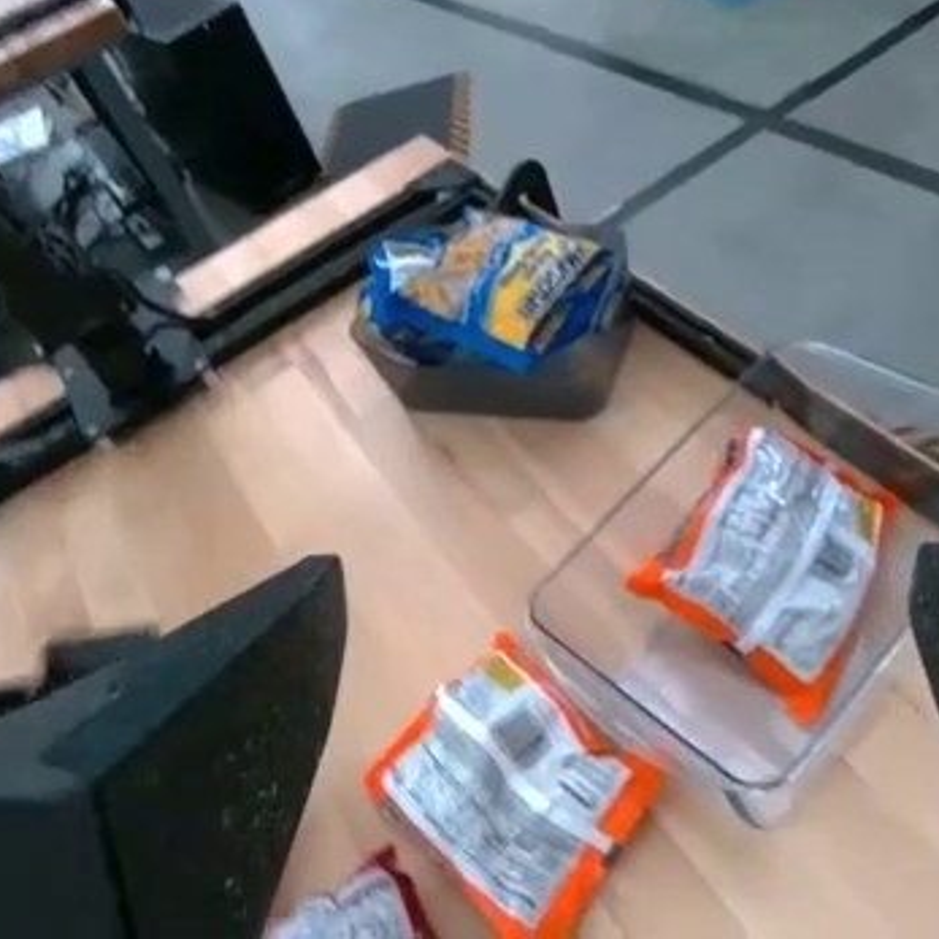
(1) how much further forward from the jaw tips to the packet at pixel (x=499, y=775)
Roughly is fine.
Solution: 11 in in the pointing direction.
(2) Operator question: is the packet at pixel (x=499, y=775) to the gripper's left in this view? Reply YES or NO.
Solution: YES
